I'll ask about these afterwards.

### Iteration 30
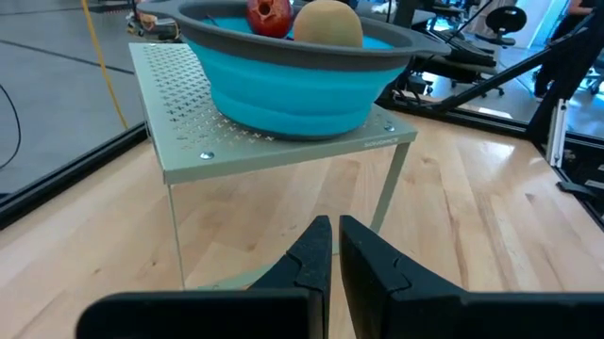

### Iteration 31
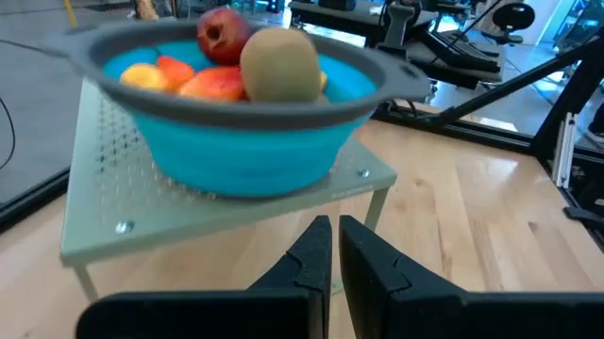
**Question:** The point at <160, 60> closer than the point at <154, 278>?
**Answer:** yes

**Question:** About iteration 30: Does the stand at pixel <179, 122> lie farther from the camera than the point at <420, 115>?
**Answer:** no

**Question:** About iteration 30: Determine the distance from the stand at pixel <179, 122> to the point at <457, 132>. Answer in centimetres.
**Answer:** The distance is about 63.4 centimeters.

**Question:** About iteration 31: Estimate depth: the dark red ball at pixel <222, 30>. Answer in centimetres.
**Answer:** Looks like 23.4 centimeters.

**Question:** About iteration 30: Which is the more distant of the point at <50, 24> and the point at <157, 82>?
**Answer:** The point at <50, 24> lies farther out.

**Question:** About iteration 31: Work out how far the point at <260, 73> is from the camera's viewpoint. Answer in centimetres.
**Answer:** It's 17.4 centimeters away.

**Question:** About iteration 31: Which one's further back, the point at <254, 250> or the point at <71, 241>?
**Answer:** The point at <254, 250> lies farther out.

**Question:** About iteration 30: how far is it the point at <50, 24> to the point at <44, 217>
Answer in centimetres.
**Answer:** The distance is about 536.6 centimeters.

